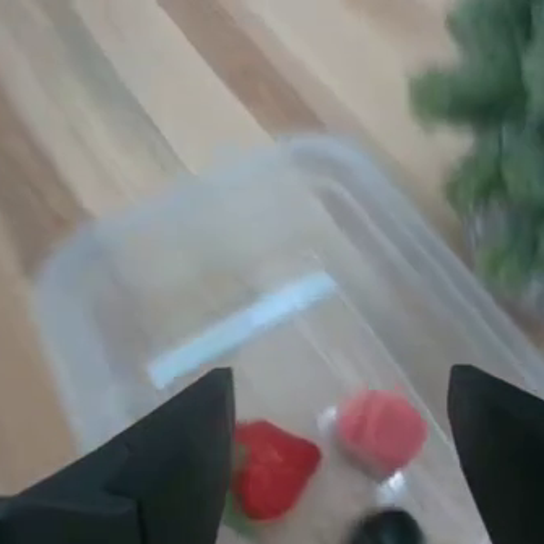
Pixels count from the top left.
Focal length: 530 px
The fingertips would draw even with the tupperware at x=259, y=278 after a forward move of 121 millimetres.
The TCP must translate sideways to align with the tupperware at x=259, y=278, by 26 millimetres left.
